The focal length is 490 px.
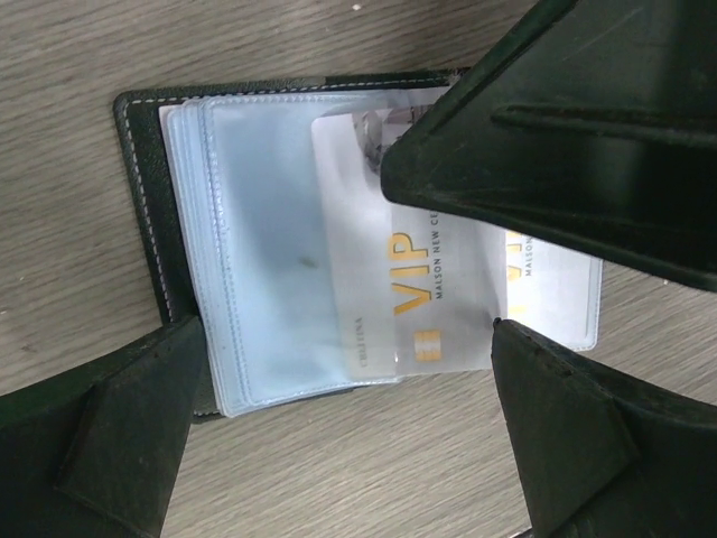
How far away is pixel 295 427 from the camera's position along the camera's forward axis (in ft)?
0.569

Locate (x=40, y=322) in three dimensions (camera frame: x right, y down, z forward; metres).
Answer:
(-0.094, 0.016, 0.141)

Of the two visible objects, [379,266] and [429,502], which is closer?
[379,266]

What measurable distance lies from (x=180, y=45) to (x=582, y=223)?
0.113 metres

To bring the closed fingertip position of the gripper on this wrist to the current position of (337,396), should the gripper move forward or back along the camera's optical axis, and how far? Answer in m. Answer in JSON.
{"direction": "forward", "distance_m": 0.026}

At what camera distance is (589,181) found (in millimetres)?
97

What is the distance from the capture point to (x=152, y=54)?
0.430 ft

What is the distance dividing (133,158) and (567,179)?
113 millimetres

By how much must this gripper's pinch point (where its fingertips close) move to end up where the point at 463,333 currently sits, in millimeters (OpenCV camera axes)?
(38, 2, 11)

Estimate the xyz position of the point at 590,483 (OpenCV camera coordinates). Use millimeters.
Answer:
(42, 39, 88)

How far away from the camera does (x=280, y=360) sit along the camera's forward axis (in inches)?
6.11

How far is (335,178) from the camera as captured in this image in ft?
0.466

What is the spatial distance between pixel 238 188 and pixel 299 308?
0.135 ft

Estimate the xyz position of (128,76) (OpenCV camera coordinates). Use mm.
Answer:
(-63, -52, 131)

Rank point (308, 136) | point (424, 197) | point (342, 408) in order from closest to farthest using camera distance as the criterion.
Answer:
point (424, 197)
point (308, 136)
point (342, 408)

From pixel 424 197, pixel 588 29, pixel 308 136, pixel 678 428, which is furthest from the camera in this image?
pixel 308 136

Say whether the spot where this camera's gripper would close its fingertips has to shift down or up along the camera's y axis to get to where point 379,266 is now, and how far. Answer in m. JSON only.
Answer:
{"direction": "up", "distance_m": 0.020}

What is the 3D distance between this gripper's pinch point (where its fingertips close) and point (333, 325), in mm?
8

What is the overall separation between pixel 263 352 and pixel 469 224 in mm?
76

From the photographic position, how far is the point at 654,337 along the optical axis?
211 millimetres

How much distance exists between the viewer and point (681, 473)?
0.208 feet

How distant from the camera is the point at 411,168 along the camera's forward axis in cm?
11.7

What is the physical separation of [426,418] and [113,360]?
0.121 meters

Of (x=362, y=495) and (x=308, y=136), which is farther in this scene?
(x=362, y=495)

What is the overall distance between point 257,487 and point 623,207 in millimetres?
151

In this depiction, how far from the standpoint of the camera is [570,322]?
178mm

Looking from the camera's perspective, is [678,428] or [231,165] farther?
[231,165]
